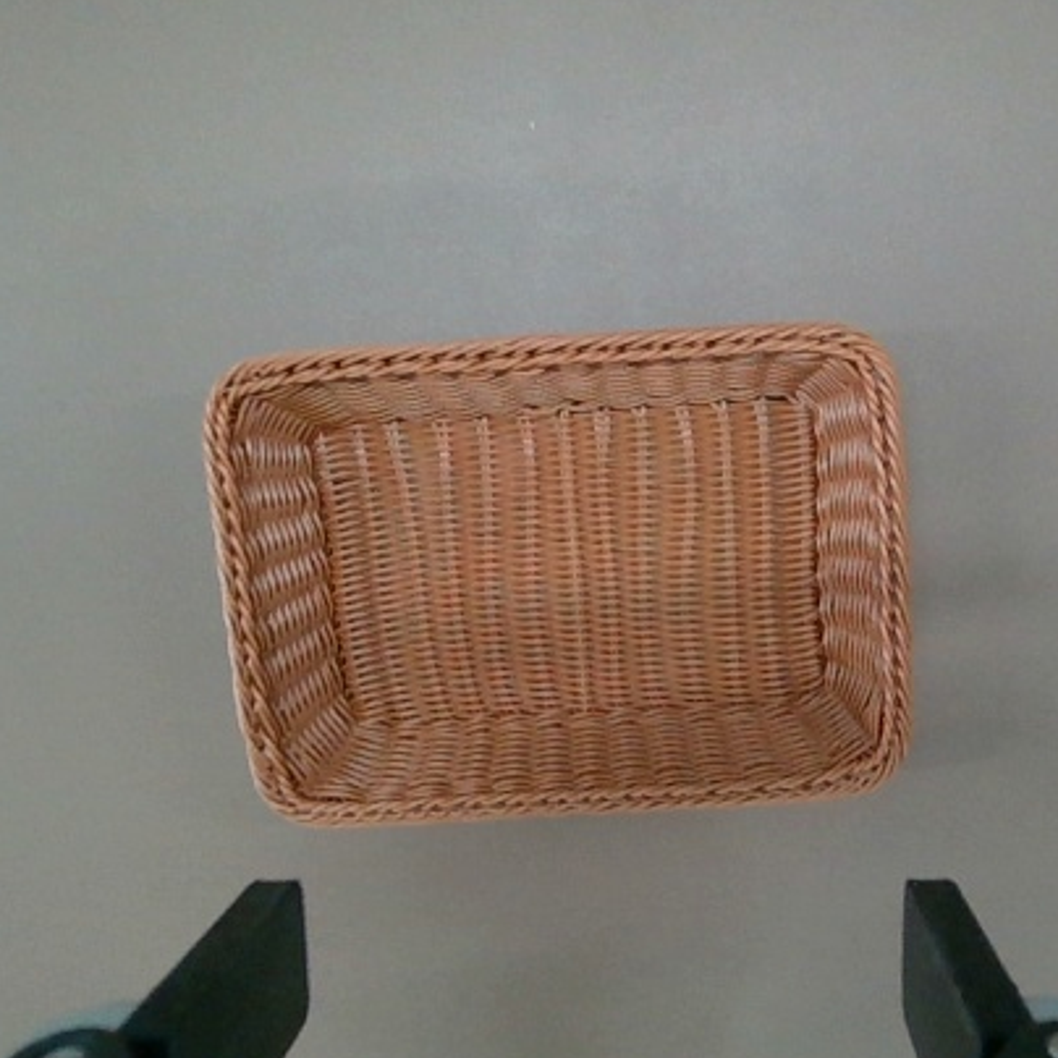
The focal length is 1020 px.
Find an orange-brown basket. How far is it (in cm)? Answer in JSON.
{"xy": [543, 574], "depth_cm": 56.4}
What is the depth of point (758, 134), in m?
0.533
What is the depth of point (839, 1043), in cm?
61.1
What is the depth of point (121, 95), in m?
0.525
